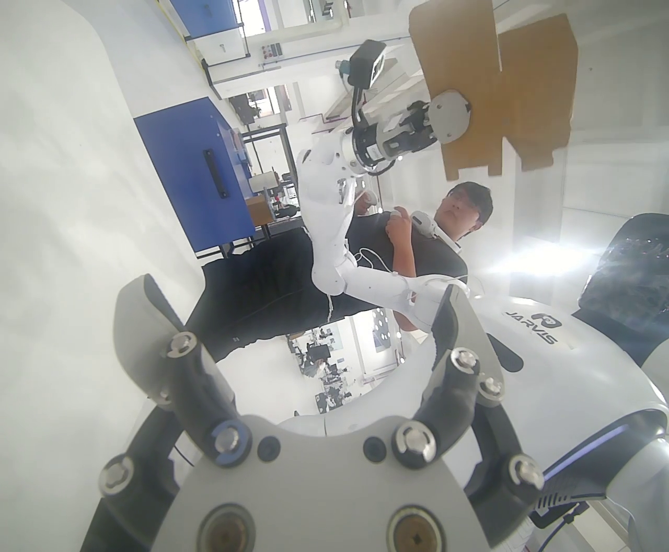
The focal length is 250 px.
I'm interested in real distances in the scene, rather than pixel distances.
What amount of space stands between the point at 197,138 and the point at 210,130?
0.041 metres

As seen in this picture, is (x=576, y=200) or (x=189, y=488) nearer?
(x=189, y=488)

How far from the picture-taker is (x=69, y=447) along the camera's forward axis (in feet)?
0.673

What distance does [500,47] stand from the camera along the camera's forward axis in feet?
0.800

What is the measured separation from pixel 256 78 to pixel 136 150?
6495 mm

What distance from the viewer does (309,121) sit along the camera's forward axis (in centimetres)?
685.3

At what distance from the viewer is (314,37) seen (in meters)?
4.804

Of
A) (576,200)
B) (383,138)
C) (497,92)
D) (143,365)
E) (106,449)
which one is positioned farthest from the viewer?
(576,200)

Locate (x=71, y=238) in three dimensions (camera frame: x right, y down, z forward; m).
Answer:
(-0.307, -0.045, 0.285)

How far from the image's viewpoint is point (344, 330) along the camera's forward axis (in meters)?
6.324

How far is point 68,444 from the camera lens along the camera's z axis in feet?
0.674

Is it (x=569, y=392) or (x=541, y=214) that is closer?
(x=569, y=392)

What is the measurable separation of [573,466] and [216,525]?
0.391 metres

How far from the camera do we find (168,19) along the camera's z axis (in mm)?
3215

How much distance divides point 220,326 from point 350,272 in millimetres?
487

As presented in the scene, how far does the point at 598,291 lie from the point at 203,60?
709.6cm

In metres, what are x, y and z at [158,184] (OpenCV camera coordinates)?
(-0.383, -0.211, 0.561)

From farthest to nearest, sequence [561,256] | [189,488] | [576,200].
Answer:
1. [561,256]
2. [576,200]
3. [189,488]

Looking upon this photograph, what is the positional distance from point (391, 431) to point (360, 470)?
0.041 ft

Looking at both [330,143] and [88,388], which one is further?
[330,143]

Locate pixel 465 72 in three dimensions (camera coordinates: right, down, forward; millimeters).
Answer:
(162, -234, 272)

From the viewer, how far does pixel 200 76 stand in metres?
4.701

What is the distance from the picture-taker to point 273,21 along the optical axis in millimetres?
4953
